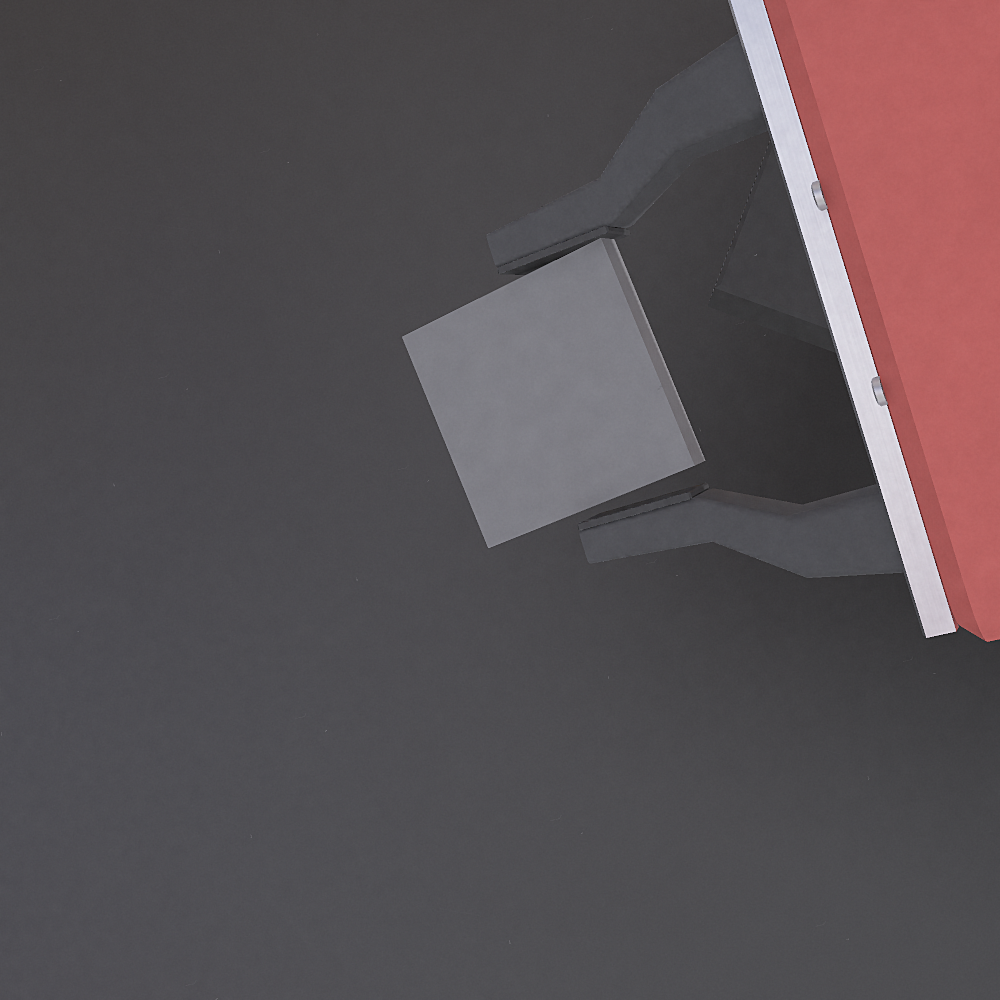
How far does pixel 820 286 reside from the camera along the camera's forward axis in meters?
0.223

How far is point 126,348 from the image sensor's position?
4.151 ft

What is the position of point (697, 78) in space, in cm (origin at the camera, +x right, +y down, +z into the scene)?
(3.4, -7.3, 22.8)

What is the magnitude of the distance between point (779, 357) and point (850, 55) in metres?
1.065

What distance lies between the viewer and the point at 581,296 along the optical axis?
247mm

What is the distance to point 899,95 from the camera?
0.208 m

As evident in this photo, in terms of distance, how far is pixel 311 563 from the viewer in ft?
4.012

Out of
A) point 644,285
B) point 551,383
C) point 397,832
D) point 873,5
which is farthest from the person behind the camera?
point 644,285

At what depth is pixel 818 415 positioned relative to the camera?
4.074 ft

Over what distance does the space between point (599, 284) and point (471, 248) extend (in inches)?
41.51

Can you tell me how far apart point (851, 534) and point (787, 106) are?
2.89 inches

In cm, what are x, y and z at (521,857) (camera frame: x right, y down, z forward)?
(1.9, 31.7, 117.0)

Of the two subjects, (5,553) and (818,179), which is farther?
(5,553)

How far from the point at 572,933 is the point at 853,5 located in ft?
3.453

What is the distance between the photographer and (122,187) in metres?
1.297

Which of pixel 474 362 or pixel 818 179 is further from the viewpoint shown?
pixel 474 362

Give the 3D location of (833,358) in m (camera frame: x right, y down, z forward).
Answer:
(0.316, -0.134, 1.252)

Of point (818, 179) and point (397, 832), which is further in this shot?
point (397, 832)

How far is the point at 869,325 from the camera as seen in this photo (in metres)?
0.218

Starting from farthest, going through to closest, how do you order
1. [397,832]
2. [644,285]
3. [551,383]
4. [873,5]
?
[644,285], [397,832], [551,383], [873,5]

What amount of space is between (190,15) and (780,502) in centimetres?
124.4

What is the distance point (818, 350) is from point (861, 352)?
106.6 centimetres

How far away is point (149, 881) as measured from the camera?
3.842 feet
